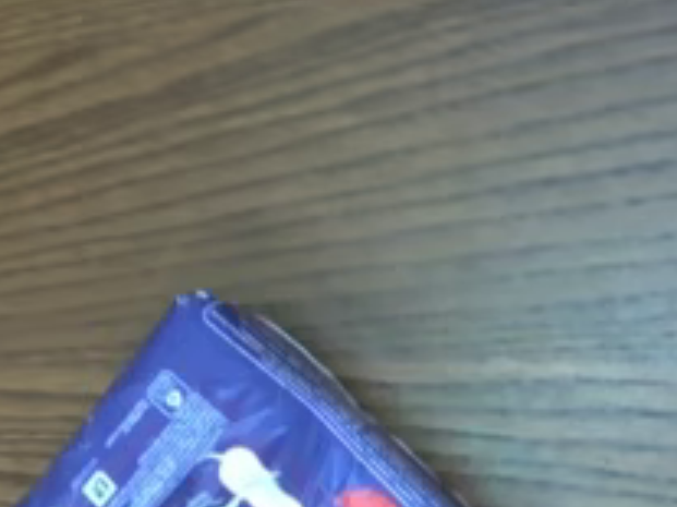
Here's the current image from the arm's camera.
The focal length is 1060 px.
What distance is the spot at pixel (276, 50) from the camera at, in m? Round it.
0.37 meters
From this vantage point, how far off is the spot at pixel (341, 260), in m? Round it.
0.35 meters
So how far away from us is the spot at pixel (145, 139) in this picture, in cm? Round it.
38 centimeters
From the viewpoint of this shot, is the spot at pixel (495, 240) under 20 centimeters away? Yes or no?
No
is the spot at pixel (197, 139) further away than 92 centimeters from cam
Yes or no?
No
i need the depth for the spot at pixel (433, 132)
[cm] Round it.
35 centimeters
